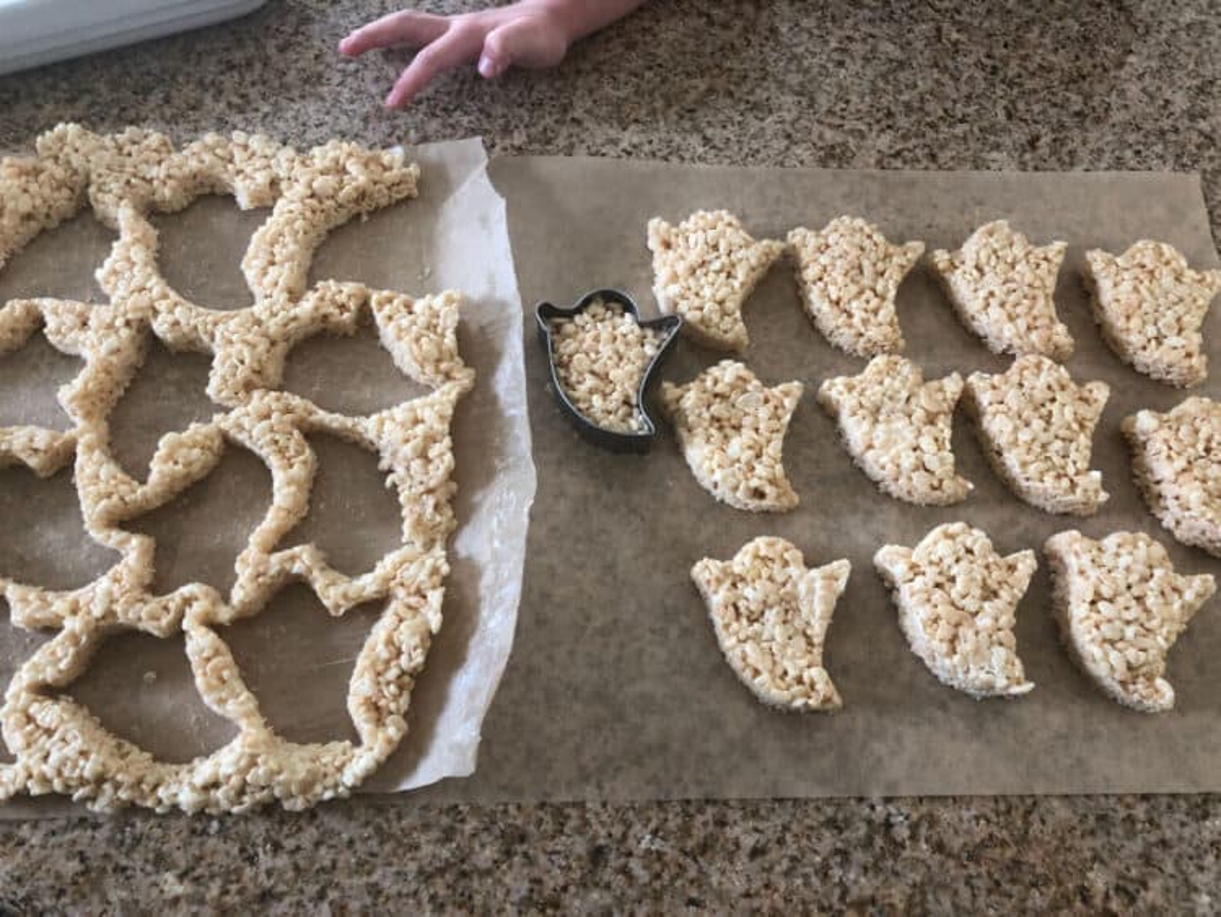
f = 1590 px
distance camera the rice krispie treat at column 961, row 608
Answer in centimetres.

~72.6cm.

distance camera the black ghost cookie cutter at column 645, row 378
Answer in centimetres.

~76.3cm.

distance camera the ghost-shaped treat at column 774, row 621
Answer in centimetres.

~72.1cm.

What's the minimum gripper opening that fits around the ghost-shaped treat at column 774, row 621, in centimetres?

~6.5cm.

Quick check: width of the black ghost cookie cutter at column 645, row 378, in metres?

~0.078m.

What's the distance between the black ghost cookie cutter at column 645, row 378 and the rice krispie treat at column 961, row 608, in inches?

~7.2in.

